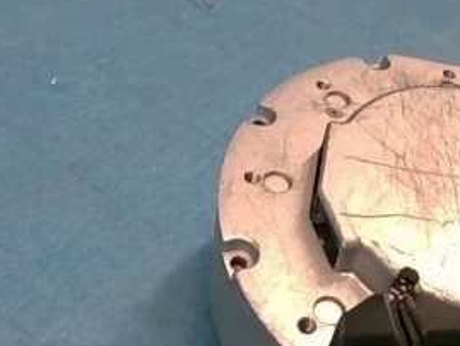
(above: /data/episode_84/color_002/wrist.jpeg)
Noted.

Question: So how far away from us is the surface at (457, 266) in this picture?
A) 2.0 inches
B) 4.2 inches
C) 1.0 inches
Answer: B

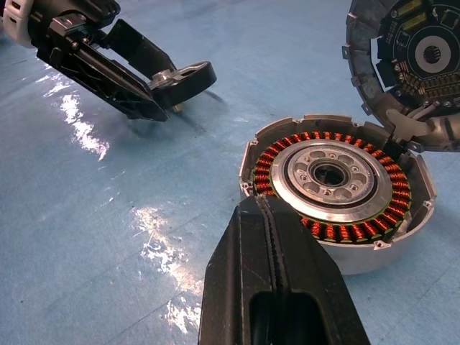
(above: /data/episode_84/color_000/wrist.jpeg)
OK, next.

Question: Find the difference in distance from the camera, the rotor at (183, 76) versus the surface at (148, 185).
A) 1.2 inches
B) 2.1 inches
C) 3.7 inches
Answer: A

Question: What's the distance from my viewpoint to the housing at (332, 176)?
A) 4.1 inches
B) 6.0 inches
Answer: B

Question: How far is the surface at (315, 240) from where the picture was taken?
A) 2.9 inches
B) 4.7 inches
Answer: A

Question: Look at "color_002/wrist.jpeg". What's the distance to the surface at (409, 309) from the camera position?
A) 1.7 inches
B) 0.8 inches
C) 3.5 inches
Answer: C

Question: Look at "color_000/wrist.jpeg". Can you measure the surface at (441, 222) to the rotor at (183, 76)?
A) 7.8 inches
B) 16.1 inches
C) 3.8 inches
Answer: A

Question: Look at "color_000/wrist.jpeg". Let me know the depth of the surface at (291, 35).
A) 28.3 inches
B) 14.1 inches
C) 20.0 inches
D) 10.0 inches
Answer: B

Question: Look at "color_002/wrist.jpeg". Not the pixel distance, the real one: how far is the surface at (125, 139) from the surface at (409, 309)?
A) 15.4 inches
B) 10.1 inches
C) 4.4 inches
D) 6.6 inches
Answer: C

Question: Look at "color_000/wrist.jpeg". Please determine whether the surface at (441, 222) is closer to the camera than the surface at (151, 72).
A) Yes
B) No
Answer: A

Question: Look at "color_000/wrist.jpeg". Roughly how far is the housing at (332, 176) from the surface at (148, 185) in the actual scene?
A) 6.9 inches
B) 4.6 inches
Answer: B

